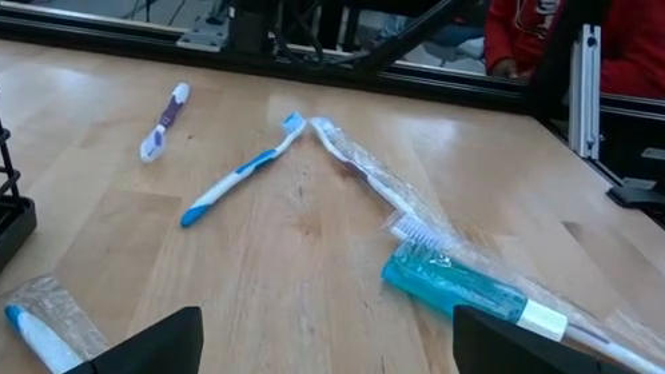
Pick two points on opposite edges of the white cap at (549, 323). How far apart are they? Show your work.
Real span ≈ 2.0 cm
Edge pixels: (523, 312), (564, 330)
Span in pixels = sqrt((564 - 523)^2 + (330 - 312)^2) = 45 px
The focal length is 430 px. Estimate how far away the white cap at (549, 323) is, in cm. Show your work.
Distance = focal length * real span / span in pixels = 430 * 2.0 / 45 = 19.1 cm
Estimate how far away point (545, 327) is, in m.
0.205
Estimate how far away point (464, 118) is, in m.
0.490
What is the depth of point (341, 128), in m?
0.412
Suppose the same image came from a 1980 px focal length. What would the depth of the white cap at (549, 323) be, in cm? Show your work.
Distance = focal length * real span / span in pixels = 1980 * 2.0 / 45 = 88.0 cm
